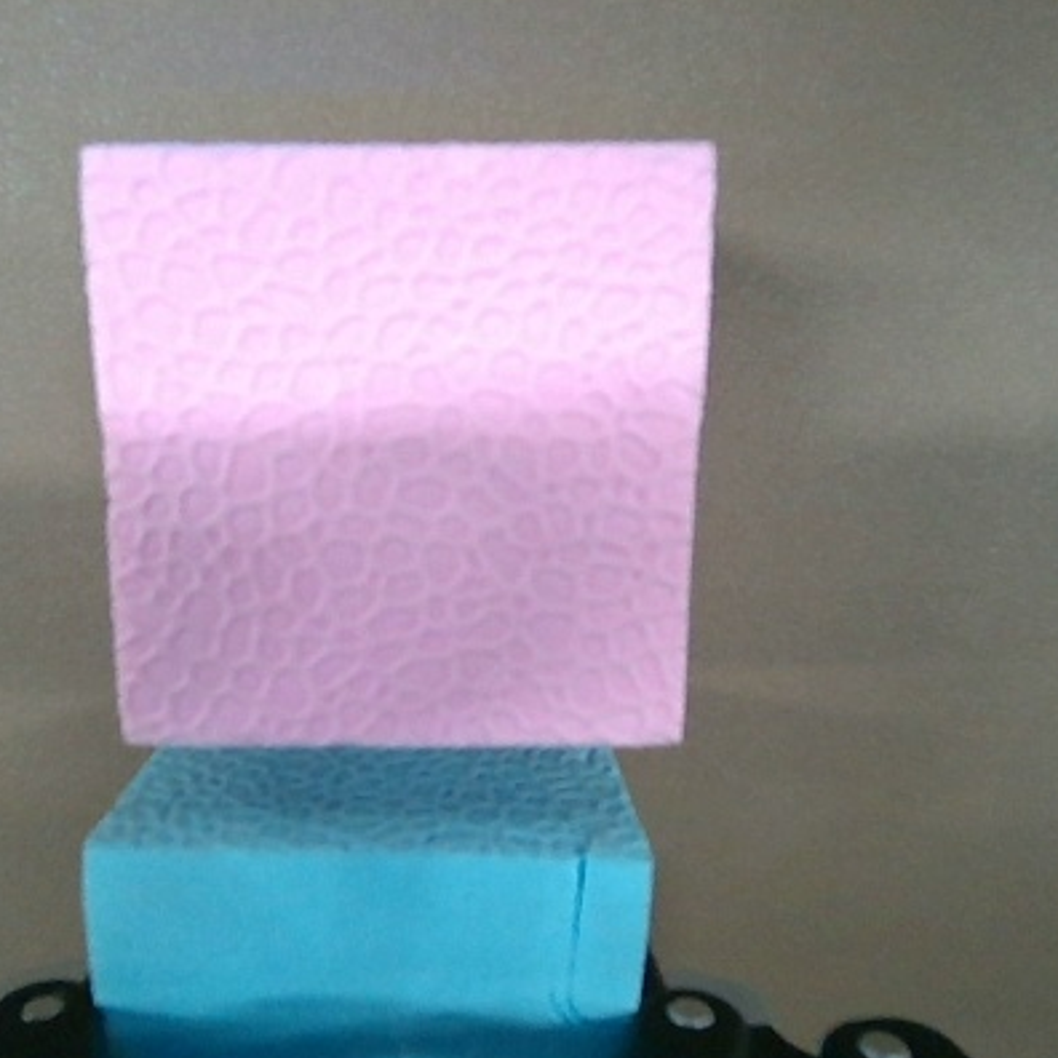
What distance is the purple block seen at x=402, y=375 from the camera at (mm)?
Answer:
The depth is 97 mm.
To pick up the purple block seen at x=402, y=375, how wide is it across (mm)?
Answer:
The purple block seen at x=402, y=375: about 56 mm.
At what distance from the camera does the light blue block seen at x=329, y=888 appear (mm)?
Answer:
It's roughly 105 mm from the lens.
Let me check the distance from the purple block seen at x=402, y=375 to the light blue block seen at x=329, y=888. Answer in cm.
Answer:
Estimated: 5.2 cm.
